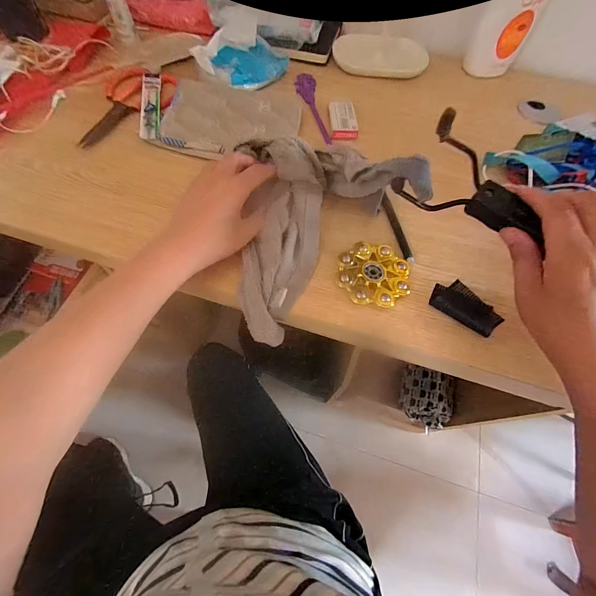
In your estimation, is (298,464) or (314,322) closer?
(314,322)

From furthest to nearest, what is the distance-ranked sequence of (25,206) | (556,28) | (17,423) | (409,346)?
(556,28)
(25,206)
(409,346)
(17,423)

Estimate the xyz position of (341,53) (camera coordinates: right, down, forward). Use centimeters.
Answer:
(7.7, -43.1, 51.7)

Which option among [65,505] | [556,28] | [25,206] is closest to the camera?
[25,206]

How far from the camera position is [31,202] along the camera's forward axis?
0.352 meters

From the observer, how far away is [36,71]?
44.2cm

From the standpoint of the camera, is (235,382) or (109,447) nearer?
(235,382)

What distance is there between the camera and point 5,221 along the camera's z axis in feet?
1.169

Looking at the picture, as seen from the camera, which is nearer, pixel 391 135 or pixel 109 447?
pixel 391 135

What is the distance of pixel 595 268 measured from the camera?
0.635ft

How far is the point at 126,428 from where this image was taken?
1.071 meters

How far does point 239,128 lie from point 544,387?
46.5cm

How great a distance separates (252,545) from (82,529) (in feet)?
1.837

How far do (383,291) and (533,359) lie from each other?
0.142 meters

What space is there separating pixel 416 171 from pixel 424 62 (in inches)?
16.26

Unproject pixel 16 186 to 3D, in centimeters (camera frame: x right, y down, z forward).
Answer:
(-34.0, -13.6, 35.5)

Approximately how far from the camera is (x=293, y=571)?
0.923 feet

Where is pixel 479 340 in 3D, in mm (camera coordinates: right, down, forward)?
(176, 41, 285)

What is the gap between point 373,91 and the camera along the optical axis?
20.64 inches

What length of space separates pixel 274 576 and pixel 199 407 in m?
0.303

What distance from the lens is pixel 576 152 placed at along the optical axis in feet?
1.233

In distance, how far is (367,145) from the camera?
1.695 ft

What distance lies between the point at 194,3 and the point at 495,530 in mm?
1398
